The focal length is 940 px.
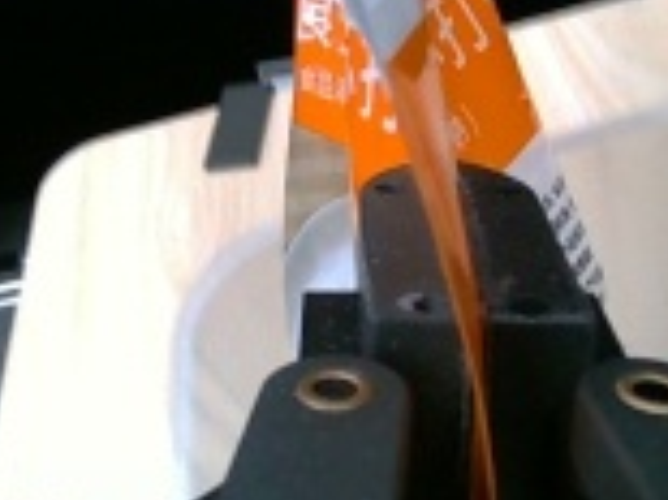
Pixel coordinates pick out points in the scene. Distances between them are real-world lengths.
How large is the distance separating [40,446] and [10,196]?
88.2cm

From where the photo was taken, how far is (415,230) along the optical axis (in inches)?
3.63

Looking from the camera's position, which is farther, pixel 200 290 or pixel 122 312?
pixel 122 312

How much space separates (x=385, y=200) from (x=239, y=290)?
0.105 metres

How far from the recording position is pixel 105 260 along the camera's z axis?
34.6 centimetres

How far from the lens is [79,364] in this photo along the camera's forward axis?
32.0 centimetres

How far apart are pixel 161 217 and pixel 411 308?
282mm

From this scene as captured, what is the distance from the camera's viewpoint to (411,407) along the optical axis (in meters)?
0.071

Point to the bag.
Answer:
(411,28)

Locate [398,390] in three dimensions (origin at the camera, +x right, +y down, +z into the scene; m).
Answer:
(0.005, 0.010, 0.072)

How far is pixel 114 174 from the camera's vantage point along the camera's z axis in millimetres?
373

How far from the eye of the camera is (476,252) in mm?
87

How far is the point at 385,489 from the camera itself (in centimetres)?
6.2

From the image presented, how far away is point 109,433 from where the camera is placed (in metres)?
0.300

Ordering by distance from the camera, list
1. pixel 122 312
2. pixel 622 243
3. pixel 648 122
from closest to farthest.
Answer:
pixel 648 122 → pixel 622 243 → pixel 122 312

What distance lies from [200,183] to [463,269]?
283 millimetres

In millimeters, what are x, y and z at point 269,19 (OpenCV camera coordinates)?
(-64, -229, 916)

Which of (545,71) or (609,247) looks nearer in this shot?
(609,247)
